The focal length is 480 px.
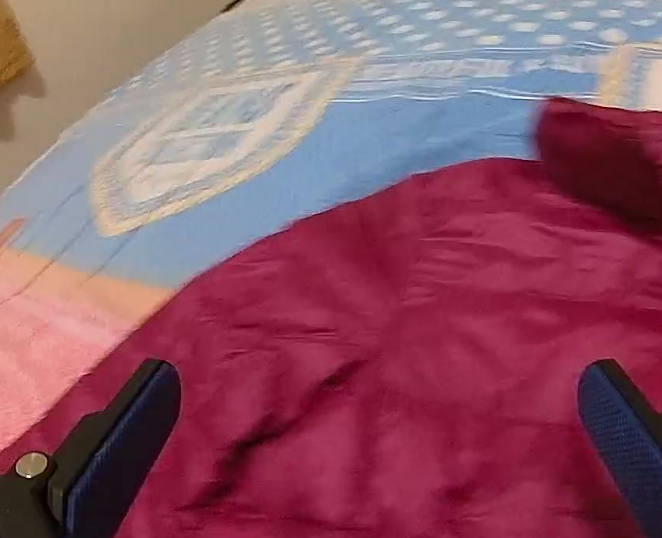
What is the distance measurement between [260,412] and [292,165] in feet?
0.807

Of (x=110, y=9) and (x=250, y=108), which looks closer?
(x=250, y=108)

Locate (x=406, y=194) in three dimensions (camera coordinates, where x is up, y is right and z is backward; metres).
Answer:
(0.045, 0.046, -0.287)

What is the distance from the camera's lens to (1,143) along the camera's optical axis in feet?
4.167

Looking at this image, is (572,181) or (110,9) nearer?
(572,181)

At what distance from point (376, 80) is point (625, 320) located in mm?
382

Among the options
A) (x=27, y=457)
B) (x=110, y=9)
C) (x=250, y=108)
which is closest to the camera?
(x=27, y=457)

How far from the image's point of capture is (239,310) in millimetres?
249

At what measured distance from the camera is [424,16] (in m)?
0.614

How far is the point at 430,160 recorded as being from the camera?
13.71 inches

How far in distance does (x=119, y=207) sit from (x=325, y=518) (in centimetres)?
40.1

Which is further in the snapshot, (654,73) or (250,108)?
(250,108)

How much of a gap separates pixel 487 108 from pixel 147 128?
45.6cm

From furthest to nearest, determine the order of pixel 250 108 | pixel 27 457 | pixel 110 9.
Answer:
pixel 110 9
pixel 250 108
pixel 27 457

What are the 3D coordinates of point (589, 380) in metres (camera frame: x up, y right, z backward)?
(-0.028, 0.060, -0.100)

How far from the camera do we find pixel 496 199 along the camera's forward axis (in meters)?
0.259

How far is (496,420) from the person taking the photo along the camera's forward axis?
6.97 inches

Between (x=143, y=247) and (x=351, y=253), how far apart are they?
0.219 metres

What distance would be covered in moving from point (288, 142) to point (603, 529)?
393 millimetres

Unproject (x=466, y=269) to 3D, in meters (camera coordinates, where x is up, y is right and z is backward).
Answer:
(-0.001, 0.067, -0.232)

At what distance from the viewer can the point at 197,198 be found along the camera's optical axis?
0.421 meters

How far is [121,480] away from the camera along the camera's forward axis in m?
0.083

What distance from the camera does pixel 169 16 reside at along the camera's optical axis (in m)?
1.769
